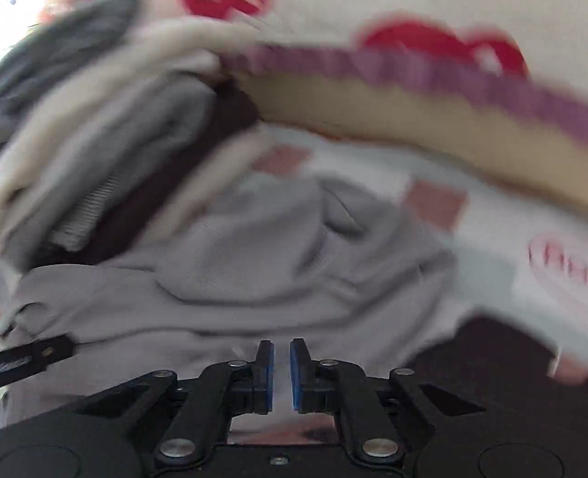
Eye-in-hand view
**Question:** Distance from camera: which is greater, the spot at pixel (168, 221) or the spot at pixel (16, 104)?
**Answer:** spot at pixel (168, 221)

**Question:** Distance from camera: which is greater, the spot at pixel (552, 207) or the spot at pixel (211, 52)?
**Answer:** spot at pixel (211, 52)

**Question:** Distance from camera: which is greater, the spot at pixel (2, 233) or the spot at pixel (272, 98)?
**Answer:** spot at pixel (272, 98)

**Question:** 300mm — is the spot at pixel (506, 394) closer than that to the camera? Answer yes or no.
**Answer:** yes

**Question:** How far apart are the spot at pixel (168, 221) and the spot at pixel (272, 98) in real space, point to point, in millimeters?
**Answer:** 243

